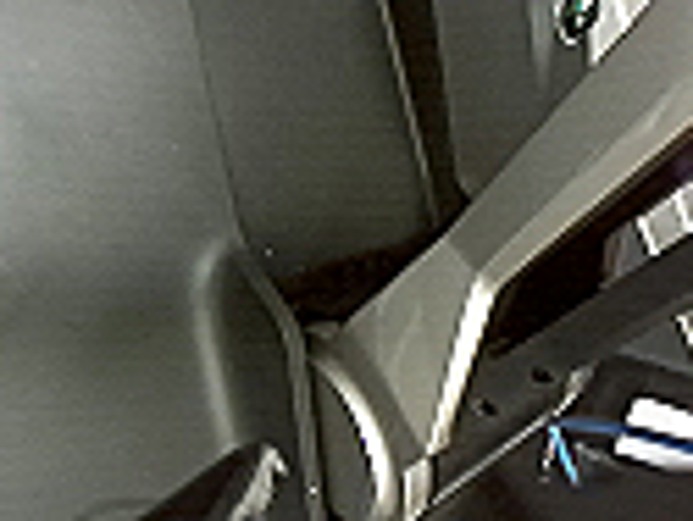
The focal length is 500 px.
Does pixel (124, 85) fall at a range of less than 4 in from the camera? no
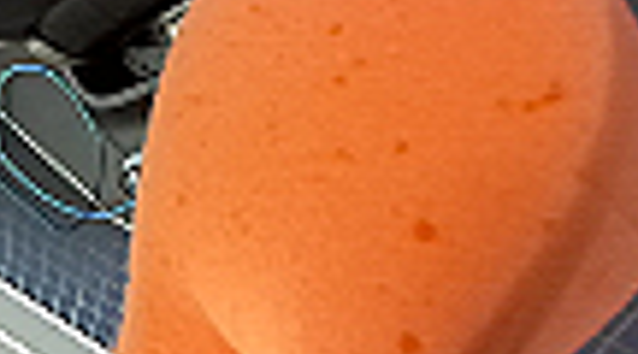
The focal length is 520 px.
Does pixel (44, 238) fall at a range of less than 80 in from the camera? yes
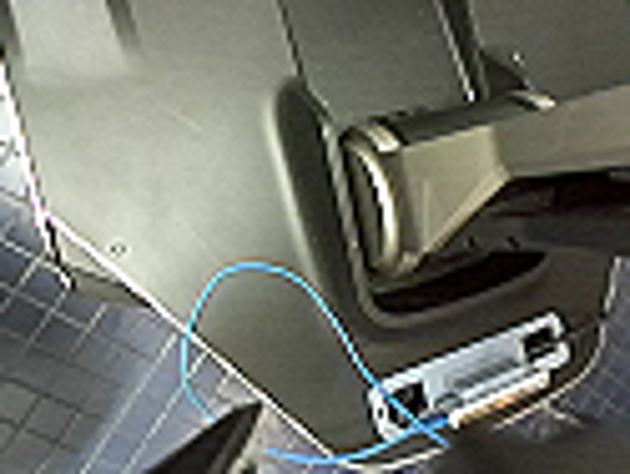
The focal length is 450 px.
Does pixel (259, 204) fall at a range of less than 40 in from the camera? yes
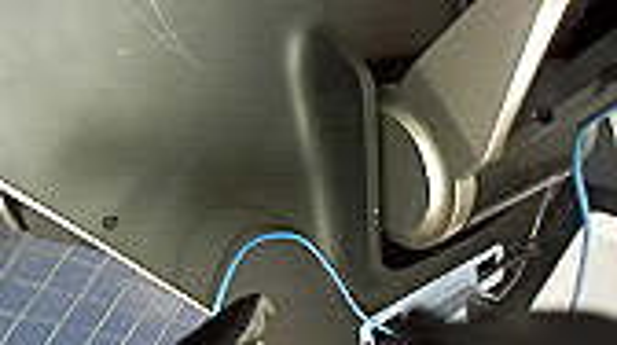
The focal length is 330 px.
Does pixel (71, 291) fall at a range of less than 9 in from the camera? no
